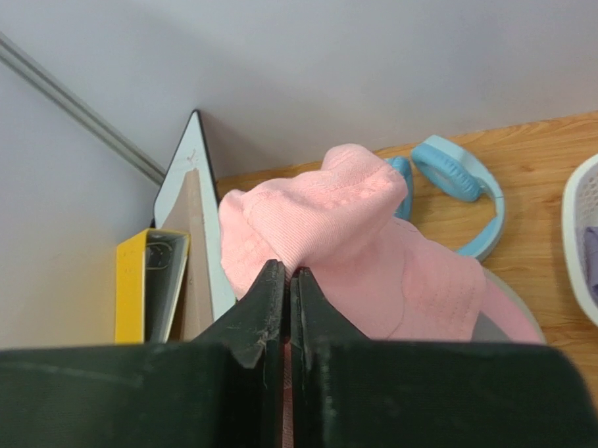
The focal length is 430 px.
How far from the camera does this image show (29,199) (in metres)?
0.77

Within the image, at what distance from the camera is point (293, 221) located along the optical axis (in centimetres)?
14.9

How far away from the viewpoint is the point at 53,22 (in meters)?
0.68

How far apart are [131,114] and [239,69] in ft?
0.94

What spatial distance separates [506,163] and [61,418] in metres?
0.71

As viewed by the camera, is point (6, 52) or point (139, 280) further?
point (6, 52)

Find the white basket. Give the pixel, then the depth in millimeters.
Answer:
(589, 190), 507 millimeters

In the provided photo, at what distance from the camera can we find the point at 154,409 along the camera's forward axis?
0.102 feet

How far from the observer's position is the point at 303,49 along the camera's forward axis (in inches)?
24.71

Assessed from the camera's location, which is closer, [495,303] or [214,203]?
[495,303]

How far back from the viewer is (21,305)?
0.74 meters

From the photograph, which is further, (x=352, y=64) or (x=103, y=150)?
(x=103, y=150)

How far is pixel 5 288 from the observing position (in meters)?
0.72

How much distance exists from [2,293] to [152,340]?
29.6 cm

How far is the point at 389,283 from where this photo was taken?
0.17 meters

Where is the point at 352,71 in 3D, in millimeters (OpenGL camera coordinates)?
(82, 232, -646)

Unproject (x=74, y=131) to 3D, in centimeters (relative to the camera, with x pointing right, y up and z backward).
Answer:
(-45.9, 19.0, -85.5)

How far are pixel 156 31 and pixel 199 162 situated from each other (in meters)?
0.21
